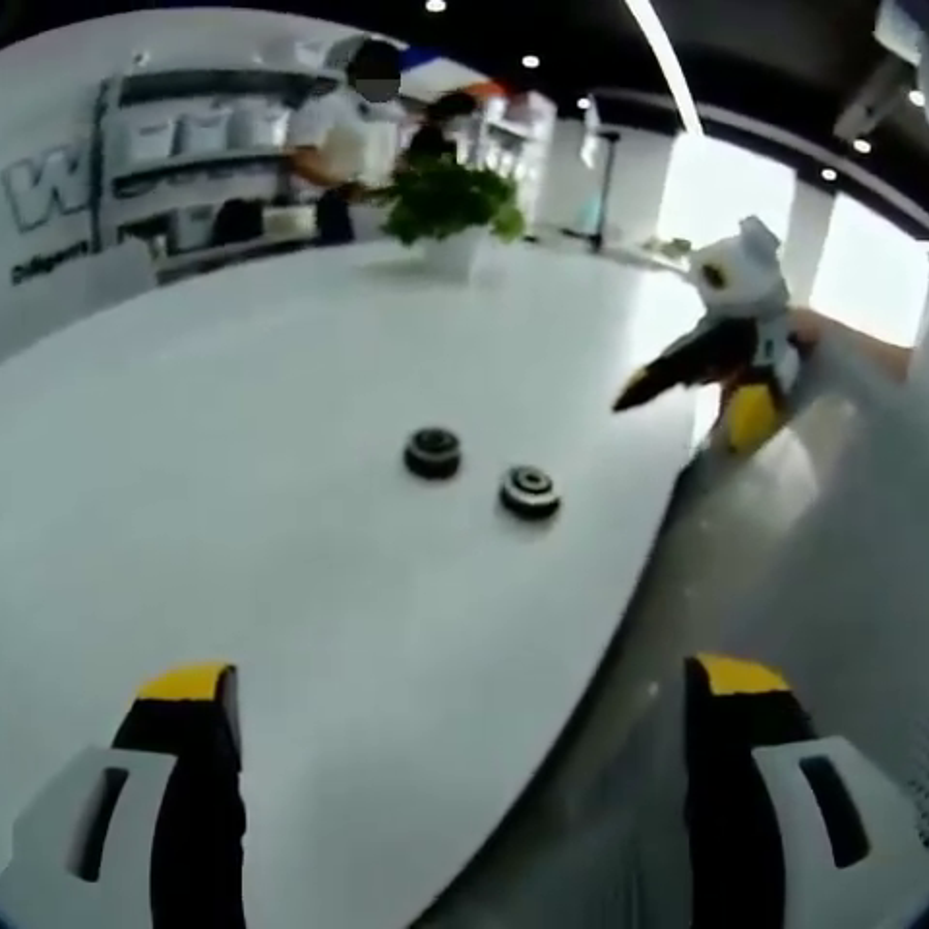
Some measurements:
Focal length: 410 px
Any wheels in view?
yep
